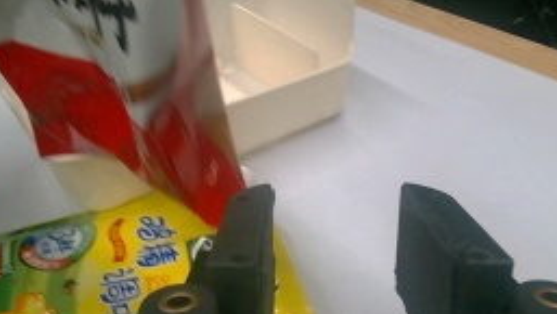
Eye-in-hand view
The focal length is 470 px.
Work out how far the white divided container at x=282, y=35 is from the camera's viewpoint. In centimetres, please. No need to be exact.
approx. 37 centimetres
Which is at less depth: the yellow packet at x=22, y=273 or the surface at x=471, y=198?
the yellow packet at x=22, y=273
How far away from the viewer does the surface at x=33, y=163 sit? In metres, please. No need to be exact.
approx. 0.36 metres
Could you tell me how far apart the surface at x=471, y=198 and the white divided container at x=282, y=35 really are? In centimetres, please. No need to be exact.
approx. 18 centimetres
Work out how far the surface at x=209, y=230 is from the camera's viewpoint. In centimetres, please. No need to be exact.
approx. 27 centimetres
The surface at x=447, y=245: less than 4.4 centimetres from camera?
no
